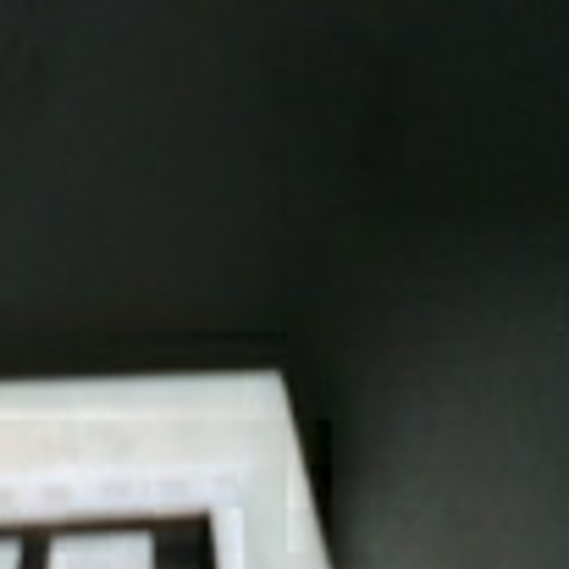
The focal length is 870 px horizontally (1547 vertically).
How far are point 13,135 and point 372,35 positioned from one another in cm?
4.0

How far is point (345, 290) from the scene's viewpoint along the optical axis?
0.102m

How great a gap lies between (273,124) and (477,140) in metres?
0.023

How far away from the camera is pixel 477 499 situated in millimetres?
109

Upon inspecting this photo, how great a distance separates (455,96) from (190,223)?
30 mm

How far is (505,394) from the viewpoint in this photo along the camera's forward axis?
0.107 meters

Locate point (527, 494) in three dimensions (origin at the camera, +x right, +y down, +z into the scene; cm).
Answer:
(2.9, 1.4, 11.0)

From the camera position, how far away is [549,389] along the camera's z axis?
0.354 ft

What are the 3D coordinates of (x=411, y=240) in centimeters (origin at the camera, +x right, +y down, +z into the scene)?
(1.4, -0.3, 10.3)

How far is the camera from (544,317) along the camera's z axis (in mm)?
106

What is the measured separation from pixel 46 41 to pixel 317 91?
3.0 centimetres

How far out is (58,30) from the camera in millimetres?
93

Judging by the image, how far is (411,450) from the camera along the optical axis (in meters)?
0.107

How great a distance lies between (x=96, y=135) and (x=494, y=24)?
1.74 inches

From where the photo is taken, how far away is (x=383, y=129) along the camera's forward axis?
100 mm

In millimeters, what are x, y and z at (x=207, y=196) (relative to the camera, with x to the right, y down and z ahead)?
(-9, -6, 98)

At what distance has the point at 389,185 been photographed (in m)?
0.101
